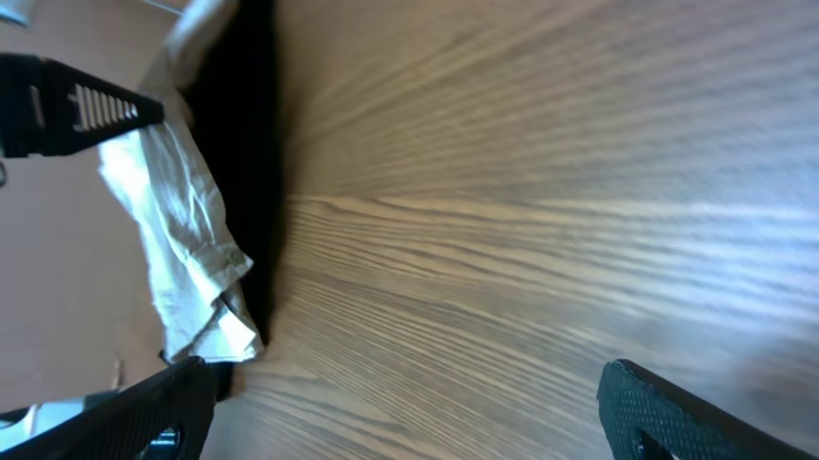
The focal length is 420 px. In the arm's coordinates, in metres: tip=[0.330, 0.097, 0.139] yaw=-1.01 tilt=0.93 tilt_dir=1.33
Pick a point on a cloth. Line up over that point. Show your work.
Cloth: at (155, 173)
Going straight down, the gripper lands at: (616, 341)
Error right in the picture ~ -0.326 m
Error up in the picture ~ 0.129 m
Picture right, in the arm's axes = (cos(yaw), sin(yaw)) = (cos(-1.01), sin(-1.01)) = (0.532, -0.847)
Picture up, in the arm's axes = (-sin(yaw), cos(yaw)) = (0.847, 0.532)
Move = error right * picture right + error up * picture up = -0.326 * (0.532, -0.847) + 0.129 * (0.847, 0.532) = (-0.064, 0.345) m
New position = tip + move = (0.330, 0.097) + (-0.064, 0.345) = (0.266, 0.442) m
Length of the move = sqrt((-0.064)**2 + 0.345**2) = 0.351 m
Already lined up (within 0.02 m)? 0.351 >= 0.02, so no
